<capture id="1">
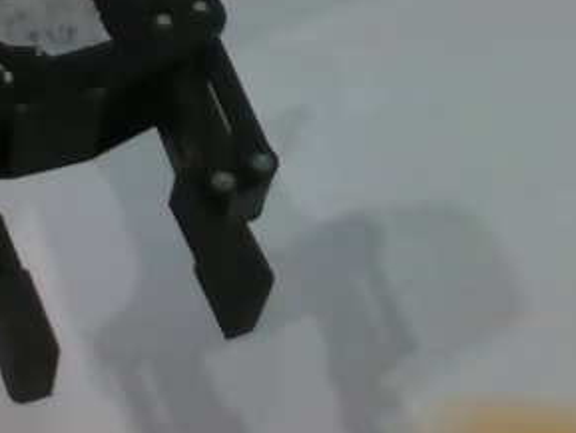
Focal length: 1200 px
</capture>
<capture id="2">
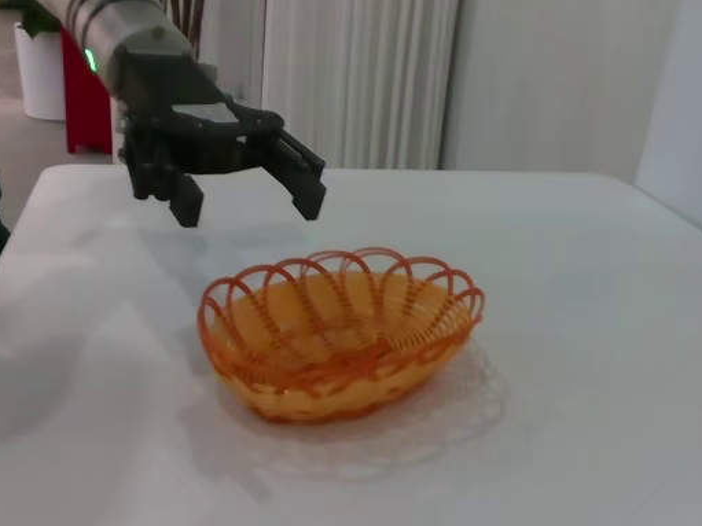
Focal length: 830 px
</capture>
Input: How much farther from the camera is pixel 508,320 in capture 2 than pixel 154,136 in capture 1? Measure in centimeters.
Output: 13.4 centimeters.
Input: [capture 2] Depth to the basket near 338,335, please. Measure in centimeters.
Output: 51.4 centimeters.
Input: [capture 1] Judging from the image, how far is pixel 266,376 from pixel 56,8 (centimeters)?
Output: 13.5 centimeters.
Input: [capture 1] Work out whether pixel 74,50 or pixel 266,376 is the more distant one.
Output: Pixel 266,376.
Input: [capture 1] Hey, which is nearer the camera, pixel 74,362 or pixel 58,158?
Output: Pixel 58,158.
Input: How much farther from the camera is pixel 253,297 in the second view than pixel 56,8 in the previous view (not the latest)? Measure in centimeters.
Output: 24.9 centimeters.
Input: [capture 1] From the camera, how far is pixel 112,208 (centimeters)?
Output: 40.8 centimeters.
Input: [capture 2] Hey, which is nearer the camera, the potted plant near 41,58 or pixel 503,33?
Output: Pixel 503,33.
